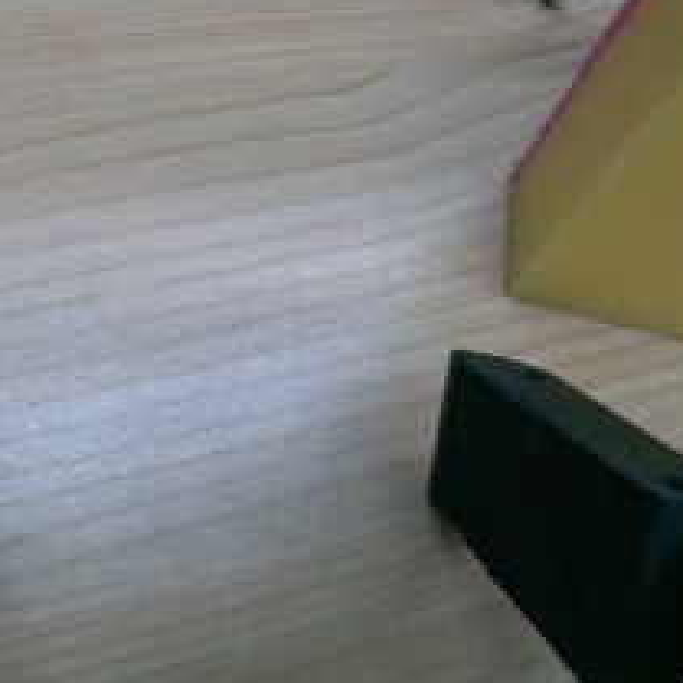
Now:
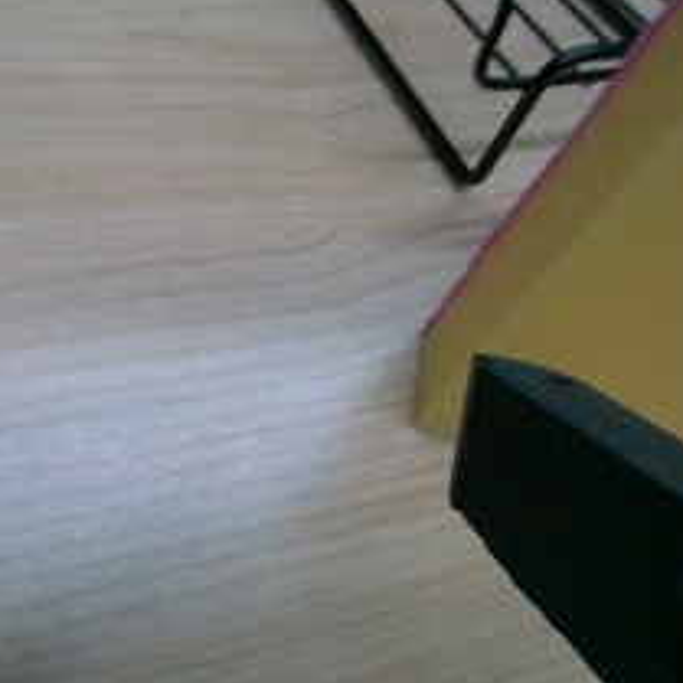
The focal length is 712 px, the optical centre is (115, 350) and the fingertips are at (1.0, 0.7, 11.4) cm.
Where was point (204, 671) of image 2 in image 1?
[238, 619]
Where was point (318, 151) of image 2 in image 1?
out of view
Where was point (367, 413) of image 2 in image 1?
[444, 281]
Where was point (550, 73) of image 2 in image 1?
out of view
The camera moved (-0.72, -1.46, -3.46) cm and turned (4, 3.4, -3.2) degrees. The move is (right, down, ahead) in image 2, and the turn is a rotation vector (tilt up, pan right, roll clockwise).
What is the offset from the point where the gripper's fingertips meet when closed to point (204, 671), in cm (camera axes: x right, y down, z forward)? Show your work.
Same point in image 1: (238, 619)
Lens distortion: small
Without the rotation = (238, 619) rotated by (-4, -3.4, 3.2) degrees = (181, 680)
Parallax in x = 181 - 204 = -23 px
Pixels from centre = 181 - 115 = 66 px
Depth = (focal length * move right - pixels from centre * move ahead) / parallax = (712 * (-0.72) - 66 * (-3.46)) / (-23) = (-512.64 - (-228.36)) / (-23) = -284.28 / (-23) = 12.4 cm
Right of the camera = (x - centre x) * depth / focal length = (204 - 115) * 12.4 / 712 = 1.6 cm
Down from the camera = (y - centre y) * depth / focal length = (671 - 350) * 12.4 / 712 = 5.6 cm
Offset = (right, down, depth) - fingertips = (1.6, 5.6, 12.4) - (1.0, 0.7, 11.4) = (0.6, 4.9, 1.0) cm
If I closed now, would that point be between the fingertips? no
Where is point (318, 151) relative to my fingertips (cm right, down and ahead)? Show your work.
Same point in image 1: out of view, so can't triangulate
Estimated depth ≈ 20.9 cm
Right of the camera = (x - centre x) * depth / focal length = (318 - 115) * 20.9 / 712 = 6.0 cm
Down from the camera = (y - centre y) * depth / focal length = (151 - 350) * 20.9 / 712 = -5.8 cm
Offset = (right, down, depth) - fingertips = (6.0, -5.8, 20.9) - (1.0, 0.7, 11.4) = (5.0, -6.5, 9.5) cm
If I closed now, would that point be between the fingertips? no
